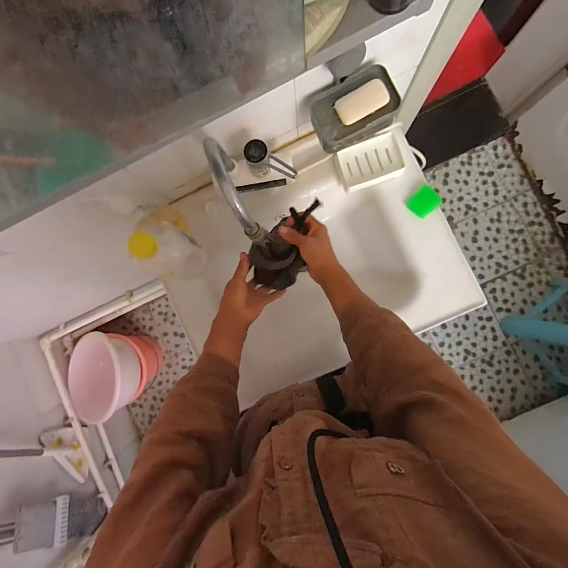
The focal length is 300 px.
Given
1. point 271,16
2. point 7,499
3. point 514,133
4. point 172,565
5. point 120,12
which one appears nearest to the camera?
point 120,12

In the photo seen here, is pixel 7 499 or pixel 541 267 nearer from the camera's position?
pixel 7 499

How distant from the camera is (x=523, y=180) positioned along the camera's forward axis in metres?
1.348

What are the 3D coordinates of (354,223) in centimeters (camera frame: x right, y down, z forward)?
(16.6, -14.2, 69.7)

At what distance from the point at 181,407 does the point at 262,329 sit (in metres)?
0.329

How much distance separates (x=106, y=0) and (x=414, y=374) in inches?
16.91

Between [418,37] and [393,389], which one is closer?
[393,389]

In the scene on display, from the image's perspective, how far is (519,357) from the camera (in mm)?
1316

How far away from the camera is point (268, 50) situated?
217 mm

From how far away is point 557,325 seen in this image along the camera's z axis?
1.226 meters

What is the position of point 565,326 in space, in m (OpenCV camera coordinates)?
(1.130, 0.172, 1.187)

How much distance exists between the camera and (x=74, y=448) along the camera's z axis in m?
1.108

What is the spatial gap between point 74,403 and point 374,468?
4.470 ft

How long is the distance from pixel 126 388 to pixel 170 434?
36.89 inches

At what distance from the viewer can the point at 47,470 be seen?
102.0 cm

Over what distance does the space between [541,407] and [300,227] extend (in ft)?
4.959

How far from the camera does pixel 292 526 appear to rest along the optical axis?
23.3cm

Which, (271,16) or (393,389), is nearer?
(271,16)

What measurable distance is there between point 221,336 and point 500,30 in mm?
1950

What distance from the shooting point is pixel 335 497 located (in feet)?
0.801

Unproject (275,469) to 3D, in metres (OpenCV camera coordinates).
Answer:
(-0.008, 0.179, 0.285)

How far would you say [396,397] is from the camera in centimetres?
38.0

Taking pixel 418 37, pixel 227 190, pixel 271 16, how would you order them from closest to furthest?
pixel 271 16 → pixel 227 190 → pixel 418 37
